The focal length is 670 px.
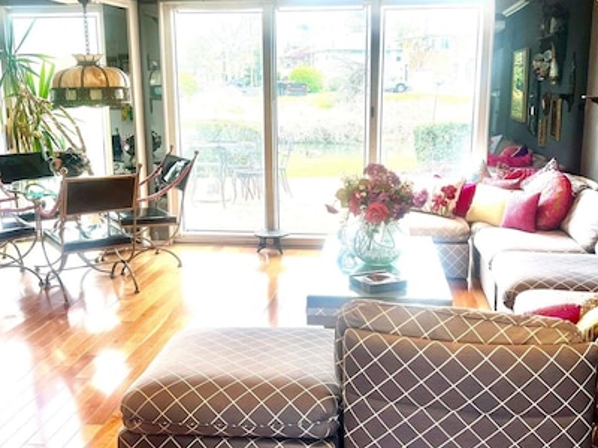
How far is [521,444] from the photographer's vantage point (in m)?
2.11

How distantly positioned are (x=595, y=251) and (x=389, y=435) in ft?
9.12

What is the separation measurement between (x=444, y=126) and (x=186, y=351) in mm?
4237

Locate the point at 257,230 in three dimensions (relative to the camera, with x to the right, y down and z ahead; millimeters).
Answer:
(-403, 66, 6521)

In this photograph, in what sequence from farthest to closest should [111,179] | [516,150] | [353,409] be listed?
1. [516,150]
2. [111,179]
3. [353,409]

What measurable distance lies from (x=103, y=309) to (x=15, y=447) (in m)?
1.85

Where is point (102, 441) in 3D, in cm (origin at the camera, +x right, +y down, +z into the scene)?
(-87, 96, 293)

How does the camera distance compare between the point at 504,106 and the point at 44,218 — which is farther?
the point at 504,106

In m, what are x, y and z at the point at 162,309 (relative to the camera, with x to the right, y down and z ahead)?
(-0.96, 0.60, 4.67)

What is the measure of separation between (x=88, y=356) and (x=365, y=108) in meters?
3.53

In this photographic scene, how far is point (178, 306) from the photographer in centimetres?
473

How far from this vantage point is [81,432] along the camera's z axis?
3.00 m

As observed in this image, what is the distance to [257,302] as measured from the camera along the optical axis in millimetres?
4800

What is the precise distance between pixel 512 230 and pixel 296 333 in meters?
2.66

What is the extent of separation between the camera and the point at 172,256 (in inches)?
241

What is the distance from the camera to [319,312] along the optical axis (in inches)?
135

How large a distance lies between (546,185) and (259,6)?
305 centimetres

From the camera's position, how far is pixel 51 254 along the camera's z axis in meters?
6.34

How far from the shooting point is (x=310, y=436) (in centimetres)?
233

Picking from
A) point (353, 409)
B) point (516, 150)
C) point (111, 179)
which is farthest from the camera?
point (516, 150)

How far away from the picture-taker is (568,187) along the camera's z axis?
4.98m

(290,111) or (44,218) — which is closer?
(44,218)

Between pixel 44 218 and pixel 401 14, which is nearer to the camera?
pixel 44 218
